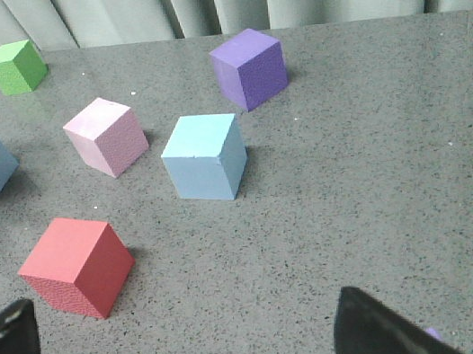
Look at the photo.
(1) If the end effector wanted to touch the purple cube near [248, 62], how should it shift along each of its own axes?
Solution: Right 6.6cm / up 4.7cm / forward 40.9cm
